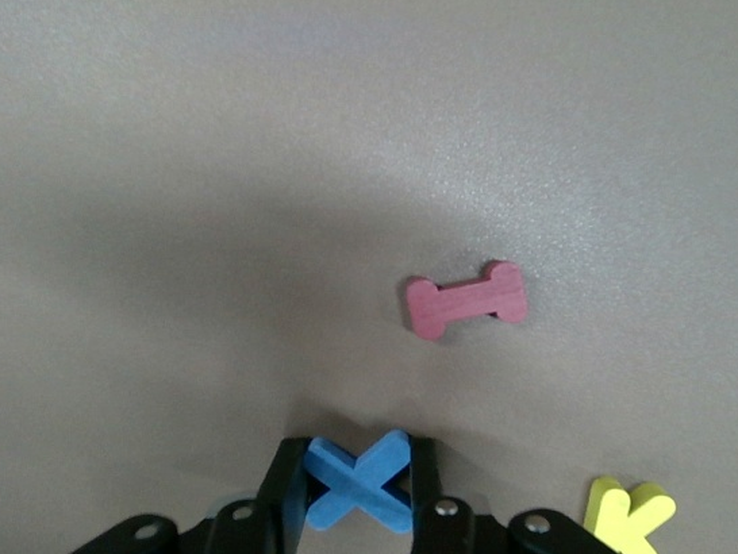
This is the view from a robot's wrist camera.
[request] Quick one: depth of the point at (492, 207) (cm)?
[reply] around 14.6 cm
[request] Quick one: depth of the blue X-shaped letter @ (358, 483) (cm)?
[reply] around 14.9 cm
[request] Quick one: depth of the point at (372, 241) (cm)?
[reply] around 14.9 cm
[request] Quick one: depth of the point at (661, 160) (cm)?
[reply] around 14.3 cm
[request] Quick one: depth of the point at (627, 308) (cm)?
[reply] around 14.7 cm
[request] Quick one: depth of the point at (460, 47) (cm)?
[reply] around 14.2 cm
